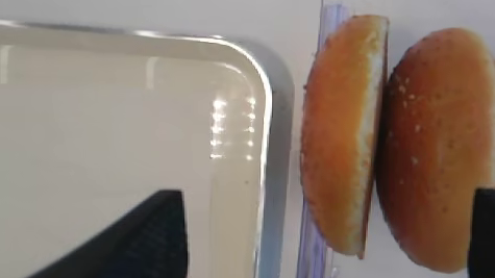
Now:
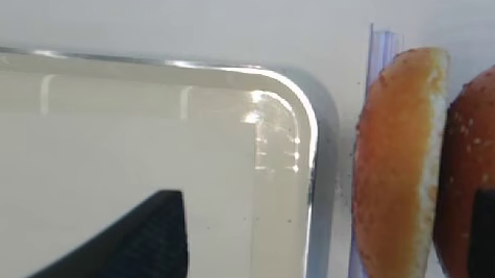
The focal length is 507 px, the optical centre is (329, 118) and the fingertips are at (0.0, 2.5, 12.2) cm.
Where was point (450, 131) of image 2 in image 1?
[391, 91]
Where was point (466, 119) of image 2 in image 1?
[403, 78]
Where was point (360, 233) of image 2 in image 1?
[306, 181]
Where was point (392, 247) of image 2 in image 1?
[334, 190]
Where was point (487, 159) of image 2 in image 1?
[419, 112]
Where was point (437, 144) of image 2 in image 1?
[373, 96]
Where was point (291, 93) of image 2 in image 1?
[247, 61]
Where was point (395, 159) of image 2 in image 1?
[336, 111]
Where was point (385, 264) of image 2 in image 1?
[328, 208]
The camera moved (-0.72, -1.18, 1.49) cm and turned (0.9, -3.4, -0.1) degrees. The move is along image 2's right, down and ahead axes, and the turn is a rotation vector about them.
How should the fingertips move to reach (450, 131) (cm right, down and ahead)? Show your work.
In image 1: (391, 91)
Lens distortion: small
Without the rotation = (391, 91) rotated by (-0.9, 3.4, 0.1) degrees = (422, 99)
Parallax in y = 99 − 131 = -32 px
Pixels from centre = 99 − 118 = -19 px
Depth = (focal length × move down − pixels from centre × move ahead) / parallax = (507 × (-1.18) − (-19) × 1.49) / (-32) = (-598.26 − (-28.31)) / (-32) = -569.95 / (-32) = 17.8 cm
Right of the camera = (x − centre x) × depth / focal length = (450 − 329) × 17.8 / 507 = 4.2 cm
Down from the camera = (y − centre y) × depth / focal length = (131 − 118) × 17.8 / 507 = 0.5 cm
Offset = (right, down, depth) − fingertips = (4.2, 0.5, 17.8) − (0.0, 2.5, 12.2) = (4.2, -2.0, 5.6) cm
Is that point where the fingertips would close? no
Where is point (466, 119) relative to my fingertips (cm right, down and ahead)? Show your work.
In image 1: (403, 78)
Lens distortion: small
Without the rotation = (403, 78) rotated by (-0.9, 3.4, 0.1) degrees = (434, 86)
Parallax in y = 86 − 119 = -33 px
Pixels from centre = 86 − 118 = -32 px
Depth = (focal length × move down − pixels from centre × move ahead) / parallax = (507 × (-1.18) − (-32) × 1.49) / (-33) = (-598.26 − (-47.68)) / (-33) = -550.58 / (-33) = 16.7 cm
Right of the camera = (x − centre x) × depth / focal length = (466 − 329) × 16.7 / 507 = 4.5 cm
Down from the camera = (y − centre y) × depth / focal length = (119 − 118) × 16.7 / 507 = 0.0 cm
Offset = (right, down, depth) − fingertips = (4.5, 0.0, 16.7) − (0.0, 2.5, 12.2) = (4.5, -2.5, 4.5) cm
Is that point where the fingertips would close? no
